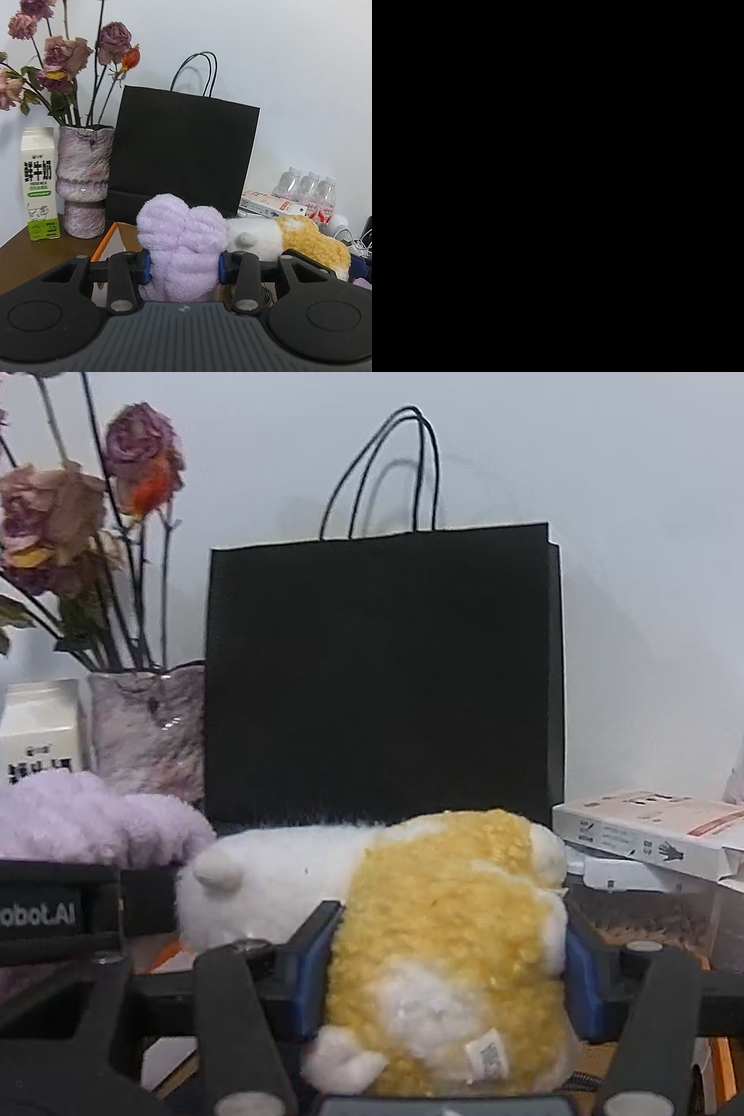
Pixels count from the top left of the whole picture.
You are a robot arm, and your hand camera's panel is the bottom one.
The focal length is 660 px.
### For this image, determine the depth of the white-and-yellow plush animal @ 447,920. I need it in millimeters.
116 millimeters.

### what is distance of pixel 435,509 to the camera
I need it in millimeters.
502 millimeters.

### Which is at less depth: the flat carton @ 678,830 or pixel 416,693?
The flat carton @ 678,830.

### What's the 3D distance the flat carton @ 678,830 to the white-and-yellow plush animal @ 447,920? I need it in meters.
0.284 meters.

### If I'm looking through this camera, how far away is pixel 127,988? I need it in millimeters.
83 millimeters.

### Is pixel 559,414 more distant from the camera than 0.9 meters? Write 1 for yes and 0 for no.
0

